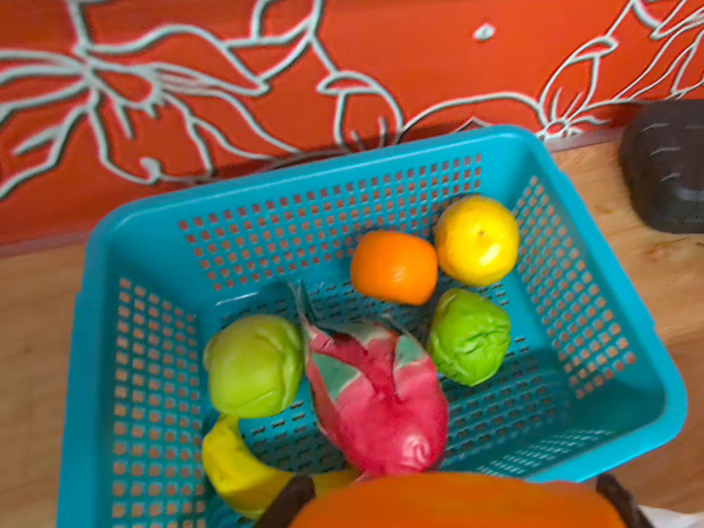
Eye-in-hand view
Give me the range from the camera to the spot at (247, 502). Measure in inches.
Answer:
about 12.5 inches
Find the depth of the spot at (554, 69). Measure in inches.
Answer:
about 17.0 inches
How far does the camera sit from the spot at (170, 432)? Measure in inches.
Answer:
about 13.2 inches
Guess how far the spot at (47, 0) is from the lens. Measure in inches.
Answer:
about 13.4 inches
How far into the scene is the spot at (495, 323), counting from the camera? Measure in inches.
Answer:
about 12.7 inches
